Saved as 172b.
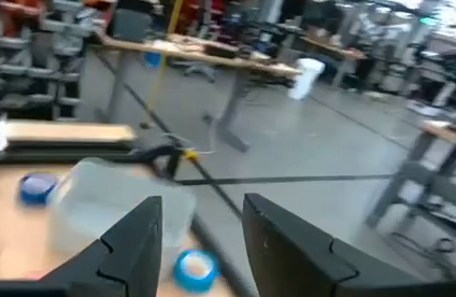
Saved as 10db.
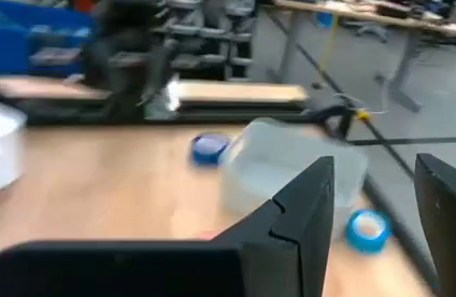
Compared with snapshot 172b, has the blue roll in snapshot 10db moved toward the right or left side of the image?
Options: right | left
right
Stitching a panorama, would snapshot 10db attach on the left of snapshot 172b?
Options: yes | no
yes
